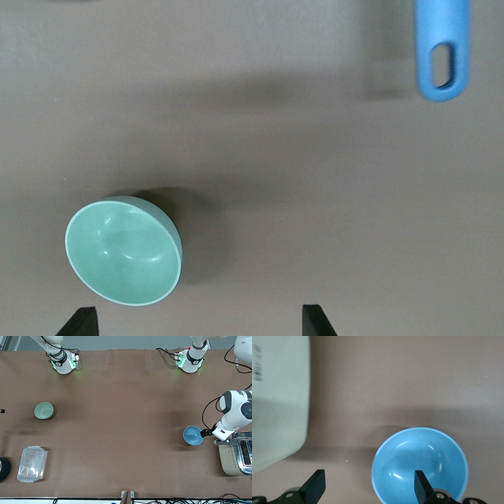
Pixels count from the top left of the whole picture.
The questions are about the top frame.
left or right of the jaws: the green bowl @ <124, 251>
Use a full sentence.
Answer: The green bowl @ <124, 251> is positioned to the gripper's left.
Still short of the green bowl @ <124, 251> after the jaws advance 20 cm straight ahead?
Answer: Yep
